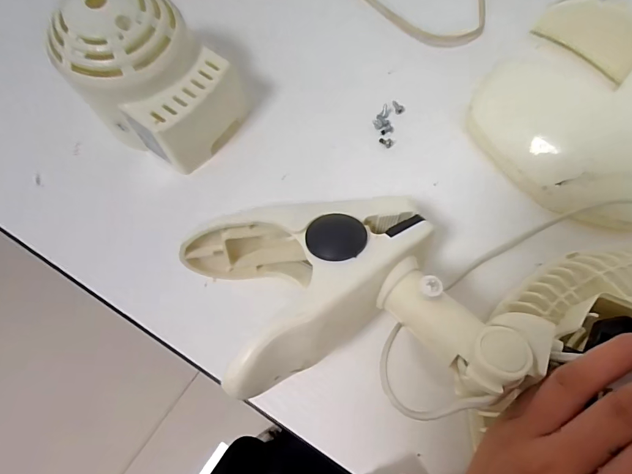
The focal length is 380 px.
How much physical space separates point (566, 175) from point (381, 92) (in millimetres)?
158

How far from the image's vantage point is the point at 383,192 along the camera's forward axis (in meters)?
0.29

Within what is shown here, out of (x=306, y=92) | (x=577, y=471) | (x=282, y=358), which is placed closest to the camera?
(x=577, y=471)

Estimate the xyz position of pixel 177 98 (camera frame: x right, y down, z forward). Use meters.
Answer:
(-0.087, -0.088, 0.268)

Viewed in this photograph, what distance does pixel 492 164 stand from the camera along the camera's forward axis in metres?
0.28

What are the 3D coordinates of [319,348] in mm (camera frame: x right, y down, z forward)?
(3, 57, 193)

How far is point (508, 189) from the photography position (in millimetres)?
278

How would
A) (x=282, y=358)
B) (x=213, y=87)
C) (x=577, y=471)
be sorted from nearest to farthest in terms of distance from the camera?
(x=577, y=471), (x=282, y=358), (x=213, y=87)

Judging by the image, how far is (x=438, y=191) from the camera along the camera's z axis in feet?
0.94

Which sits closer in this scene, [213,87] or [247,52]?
[213,87]

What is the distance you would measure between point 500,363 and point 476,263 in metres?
0.10

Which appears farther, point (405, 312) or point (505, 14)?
point (505, 14)

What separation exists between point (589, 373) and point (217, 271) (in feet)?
0.67

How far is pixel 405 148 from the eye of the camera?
0.988 feet

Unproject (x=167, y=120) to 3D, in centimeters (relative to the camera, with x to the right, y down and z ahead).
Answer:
(-9.3, -7.3, 26.4)

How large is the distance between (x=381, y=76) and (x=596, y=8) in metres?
0.18

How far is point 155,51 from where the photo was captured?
0.841 feet

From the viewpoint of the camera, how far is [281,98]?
12.83 inches

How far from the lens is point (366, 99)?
321mm

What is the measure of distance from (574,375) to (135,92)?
28.5 centimetres

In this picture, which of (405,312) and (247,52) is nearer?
(405,312)

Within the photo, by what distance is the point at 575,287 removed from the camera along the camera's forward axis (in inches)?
8.56
